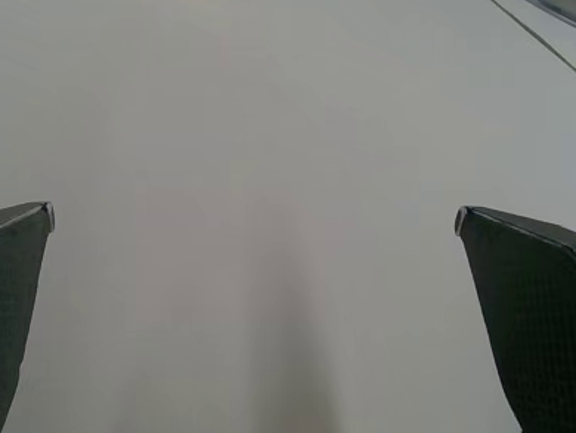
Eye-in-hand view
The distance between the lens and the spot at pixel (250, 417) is 12.2 centimetres.
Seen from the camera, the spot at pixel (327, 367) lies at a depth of 13.5 centimetres.
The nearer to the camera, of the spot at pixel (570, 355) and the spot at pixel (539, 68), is the spot at pixel (570, 355).
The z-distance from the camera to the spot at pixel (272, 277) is 14.5 centimetres.
